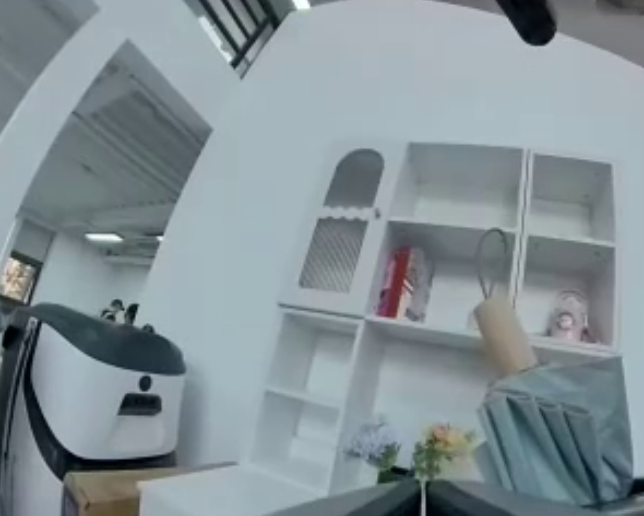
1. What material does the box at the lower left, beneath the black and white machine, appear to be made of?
Brown cardboard
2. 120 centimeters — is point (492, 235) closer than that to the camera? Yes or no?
yes
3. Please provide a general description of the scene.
The photo shows a tilted view of an indoor space with a white shelving unit against a white wall, holding a few items such as a red book-like object and a pink and white container. A folded umbrella with a loop on its handle is in the foreground on the right, near some small flowers. On the left, a black and white machine stands near an opening that leads to another area with ceiling lights.
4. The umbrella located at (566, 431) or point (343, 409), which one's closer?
the umbrella located at (566, 431)
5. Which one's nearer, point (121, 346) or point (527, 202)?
point (527, 202)
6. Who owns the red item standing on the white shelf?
The photo does not indicate who owns the red item.
